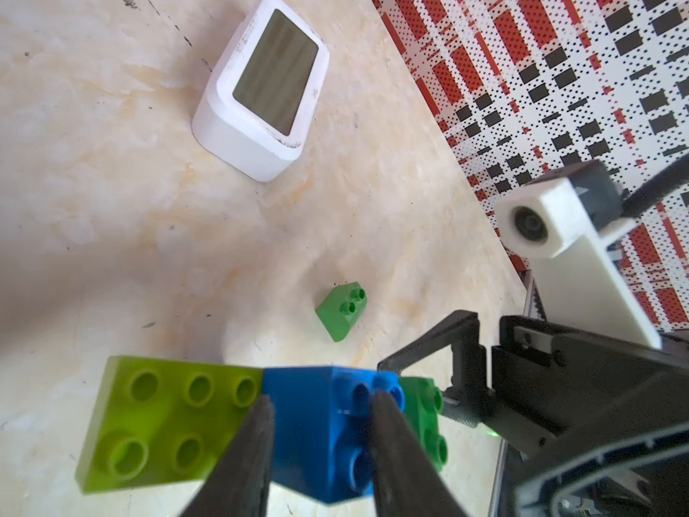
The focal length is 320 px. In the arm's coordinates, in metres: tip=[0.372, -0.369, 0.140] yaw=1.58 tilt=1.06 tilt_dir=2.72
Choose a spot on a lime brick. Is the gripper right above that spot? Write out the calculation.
Lime brick: pixel (166, 422)
Spot straight below the gripper: (319, 411)
Gap right in the picture: about -0.037 m
Gap up in the picture: about -0.002 m
Picture right, in the arm's axes = (cos(yaw), sin(yaw)) = (cos(1.58), sin(1.58)) = (-0.009, 1.000)
Picture up, in the arm's axes = (-sin(yaw), cos(yaw)) = (-1.000, -0.009)
Move = gap right * picture right + gap up * picture up = -0.037 * (-0.009, 1.000) + (-0.002) * (-1.000, -0.009) = (0.002, -0.037) m
Goal = tip + move = (0.372, -0.369) + (0.002, -0.037) = (0.374, -0.406) m
Distance to move = sqrt(0.002^2 + (-0.037)^2) = 0.037 m
Lined up (within 0.02 m)? 0.037 >= 0.02, so no
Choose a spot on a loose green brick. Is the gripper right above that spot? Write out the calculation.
Loose green brick: pixel (342, 312)
Spot straight below the gripper: (319, 411)
Gap right in the picture: about 0.096 m
Gap up in the picture: about 0.057 m
Picture right, in the arm's axes = (cos(yaw), sin(yaw)) = (cos(1.58), sin(1.58)) = (-0.009, 1.000)
Picture up, in the arm's axes = (-sin(yaw), cos(yaw)) = (-1.000, -0.009)
Move = gap right * picture right + gap up * picture up = 0.096 * (-0.009, 1.000) + 0.057 * (-1.000, -0.009) = (-0.058, 0.095) m
Goal = tip + move = (0.372, -0.369) + (-0.058, 0.095) = (0.314, -0.274) m
Distance to move = sqrt((-0.058)^2 + 0.095^2) = 0.111 m
Lined up (within 0.02 m)? 0.111 >= 0.02, so no
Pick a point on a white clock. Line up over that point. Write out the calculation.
White clock: pixel (264, 90)
Spot straight below the gripper: (319, 411)
Gap right in the picture: about 0.003 m
Gap up in the picture: about 0.190 m
Picture right, in the arm's axes = (cos(yaw), sin(yaw)) = (cos(1.58), sin(1.58)) = (-0.009, 1.000)
Picture up, in the arm's axes = (-sin(yaw), cos(yaw)) = (-1.000, -0.009)
Move = gap right * picture right + gap up * picture up = 0.003 * (-0.009, 1.000) + 0.190 * (-1.000, -0.009) = (-0.190, 0.001) m
Goal = tip + move = (0.372, -0.369) + (-0.190, 0.001) = (0.182, -0.368) m
Distance to move = sqrt((-0.190)^2 + 0.001^2) = 0.190 m
Lined up already (within 0.02 m)? 0.190 >= 0.02, so no
